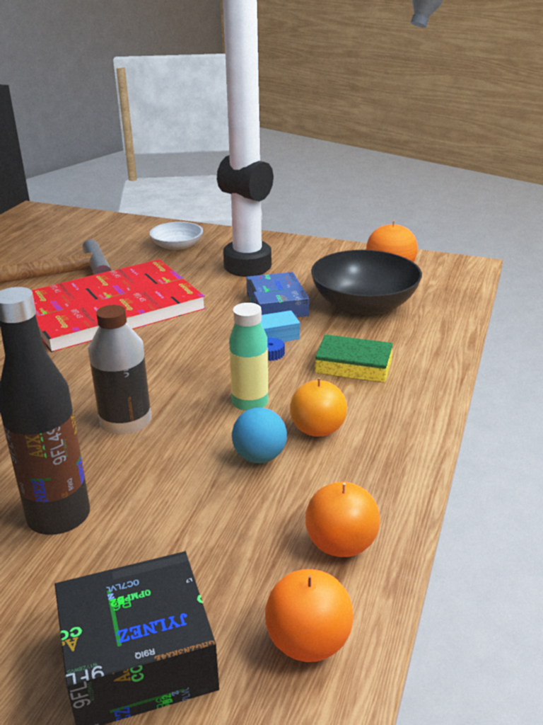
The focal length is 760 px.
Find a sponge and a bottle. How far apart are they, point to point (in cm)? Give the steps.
Sponge: pixel (353, 358), depth ≈ 91.4 cm
Bottle: pixel (119, 373), depth ≈ 79.2 cm
Gap across the image ≈ 25.8 cm
Depth gap = 91.4 - 79.2 = 12.2 cm
Distance = √(gap across the image² + depth gap²) = √(25.8² + 12.2²) = 28.5 cm
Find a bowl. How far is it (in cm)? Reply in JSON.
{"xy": [365, 280], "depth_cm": 112.9}
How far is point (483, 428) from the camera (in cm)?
212.5
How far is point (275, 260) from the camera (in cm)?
122.7
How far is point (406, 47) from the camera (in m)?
4.060
